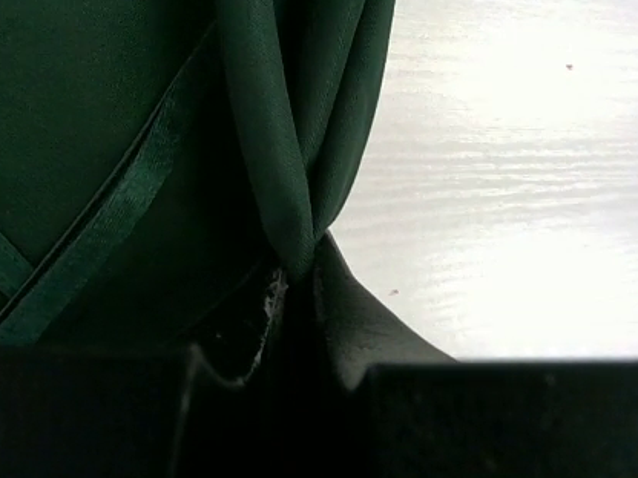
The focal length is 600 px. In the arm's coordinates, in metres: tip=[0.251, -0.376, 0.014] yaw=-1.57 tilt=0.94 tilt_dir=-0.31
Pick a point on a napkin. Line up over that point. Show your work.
Napkin: pixel (36, 29)
Where the gripper would land: (287, 241)
Gap right in the image ≈ -0.060 m
Gap up in the image ≈ 0.049 m
Image right, in the arm's axes = (cos(yaw), sin(yaw)) = (cos(-1.57), sin(-1.57)) = (0.001, -1.000)
Image up, in the arm's axes = (-sin(yaw), cos(yaw)) = (1.000, 0.001)
Move = gap right × image right + gap up × image up = -0.060 × (0.001, -1.000) + 0.049 × (1.000, 0.001) = (0.049, 0.060) m
Goal = tip + move = (0.251, -0.376) + (0.049, 0.060) = (0.300, -0.316) m
Distance to move = √(0.049² + 0.060²) = 0.077 m
Already lined up (within 0.02 m)? 0.077 ≥ 0.02, so no
